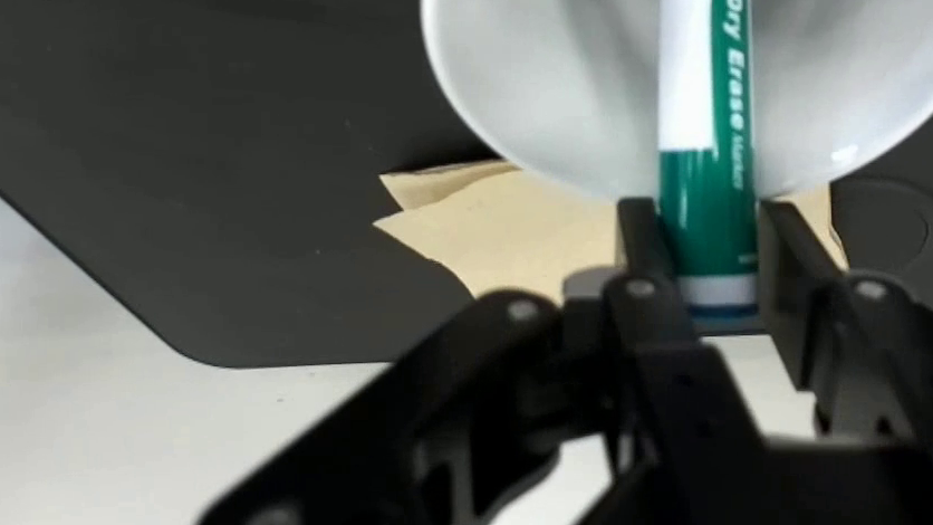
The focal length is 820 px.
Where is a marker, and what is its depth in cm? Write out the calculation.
Location: (703, 39)
Edge pixels: (658, 59), (750, 56)
Apparent size = sqrt((750 - 658)^2 + (59 - 56)^2) = 92 px
Real size ≈ 1.7 cm
Distance = focal length * real size / apparent size = 820 * 1.7 / 92 = 15.2 cm
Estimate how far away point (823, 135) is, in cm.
16.5
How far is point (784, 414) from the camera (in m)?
0.48
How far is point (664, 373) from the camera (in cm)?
9.9
